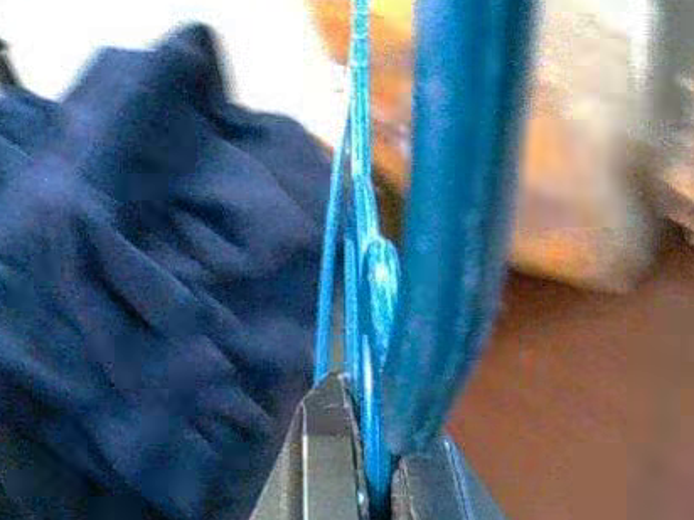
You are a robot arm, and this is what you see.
[request] Of the two, the surface at [228, 251] and the surface at [406, 322], which one is farther back?
[reply] surface at [228, 251]
[request] Estimate how far the surface at [228, 251] lies from the surface at [435, 466] in the physical scene. (in inches) Digits only.
[reply] 11
[request] between the surface at [137, 342] and the surface at [575, 504] which is further from camera
[reply] surface at [137, 342]
[request] Estimate depth: the surface at [435, 466]. (in inches) Digits only.
[reply] 3
[request] Estimate the distance between the camera and the surface at [32, 512]. (in inches) Digits only.
[reply] 12
[request] Please estimate how far the surface at [575, 504] lies from the surface at [137, 342]. (in inches) Digits only.
[reply] 8
